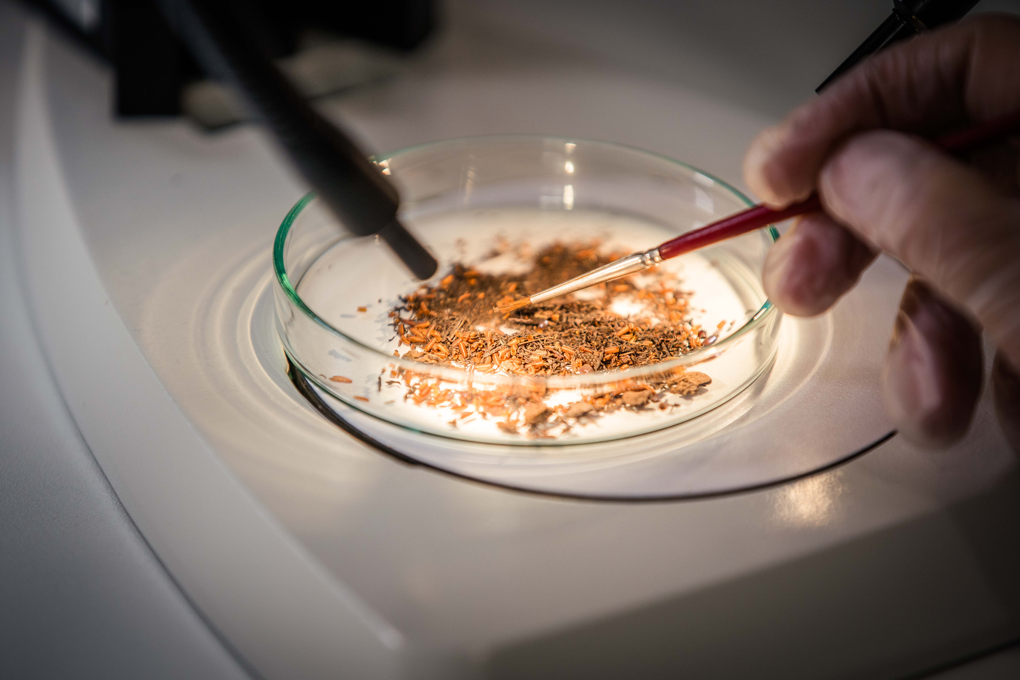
Is it the petri dish rim or the metal ferrule that's farther from the camera? The metal ferrule.
What is the real-world size of the petri dish rim at its longest? 8.2cm.
